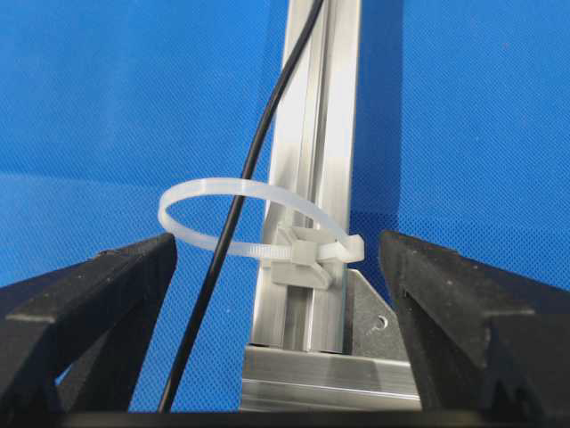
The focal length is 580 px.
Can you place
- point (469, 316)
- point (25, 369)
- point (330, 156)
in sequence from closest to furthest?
point (25, 369), point (469, 316), point (330, 156)

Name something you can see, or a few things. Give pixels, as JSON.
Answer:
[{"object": "wire", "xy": [257, 142]}]

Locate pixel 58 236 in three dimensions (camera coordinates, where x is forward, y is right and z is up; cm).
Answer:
(22.7, -8.7, -0.6)

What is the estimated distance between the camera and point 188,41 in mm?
266

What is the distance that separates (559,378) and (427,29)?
0.231m

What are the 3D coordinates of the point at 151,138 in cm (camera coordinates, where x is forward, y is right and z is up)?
(24.6, -5.5, 3.5)

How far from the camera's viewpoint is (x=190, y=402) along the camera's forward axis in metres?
0.204

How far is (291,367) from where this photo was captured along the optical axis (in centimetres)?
18.0

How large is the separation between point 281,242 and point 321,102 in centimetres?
6.5

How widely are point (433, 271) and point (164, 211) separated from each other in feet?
0.276

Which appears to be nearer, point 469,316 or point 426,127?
point 469,316

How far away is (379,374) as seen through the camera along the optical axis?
7.06 inches

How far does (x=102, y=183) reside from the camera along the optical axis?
237 millimetres

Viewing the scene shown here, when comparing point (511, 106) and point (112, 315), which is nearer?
point (112, 315)

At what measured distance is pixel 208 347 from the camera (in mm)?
211

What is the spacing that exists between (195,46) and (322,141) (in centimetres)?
8.8

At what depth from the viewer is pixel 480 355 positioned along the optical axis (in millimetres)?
90

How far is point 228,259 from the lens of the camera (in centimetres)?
22.4
